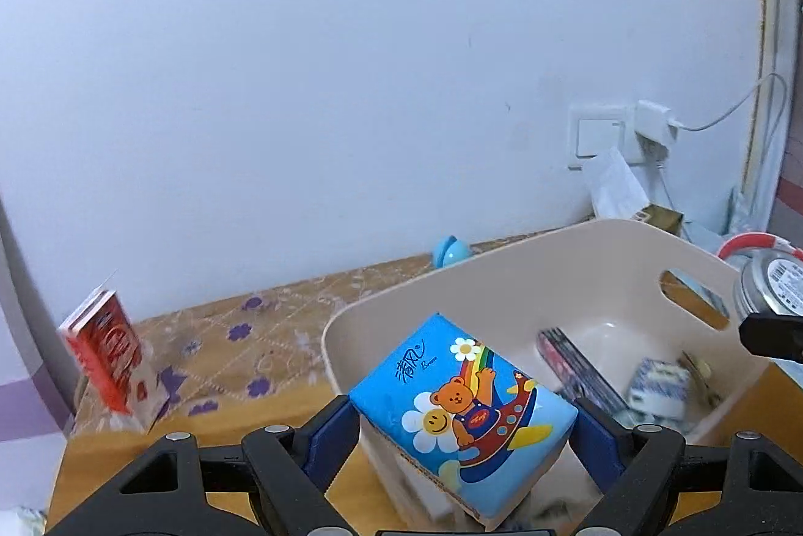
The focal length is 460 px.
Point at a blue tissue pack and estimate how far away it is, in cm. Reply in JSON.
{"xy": [462, 413], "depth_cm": 13.2}
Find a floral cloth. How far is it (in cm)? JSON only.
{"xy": [252, 324], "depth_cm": 47.7}
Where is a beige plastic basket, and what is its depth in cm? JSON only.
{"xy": [527, 262], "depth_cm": 36.5}
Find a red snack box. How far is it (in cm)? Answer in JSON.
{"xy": [101, 357], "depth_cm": 29.1}
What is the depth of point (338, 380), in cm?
25.4
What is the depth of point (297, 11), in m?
0.39
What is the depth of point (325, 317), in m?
0.48
